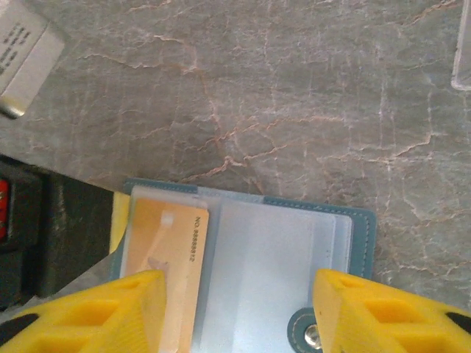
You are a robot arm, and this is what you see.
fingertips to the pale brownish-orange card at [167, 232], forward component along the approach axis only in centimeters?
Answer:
7.0cm
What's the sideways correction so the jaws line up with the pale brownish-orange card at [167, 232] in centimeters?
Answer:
left: 4.2cm
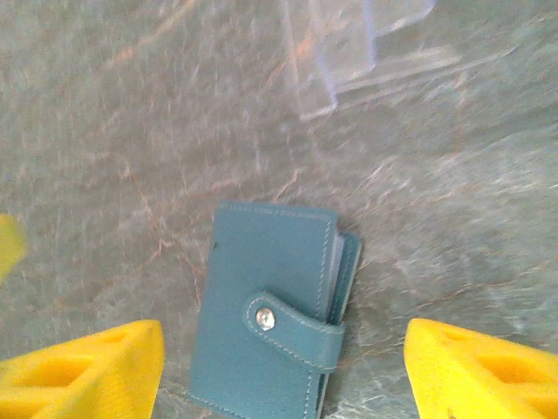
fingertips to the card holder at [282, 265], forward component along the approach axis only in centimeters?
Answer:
6.1cm
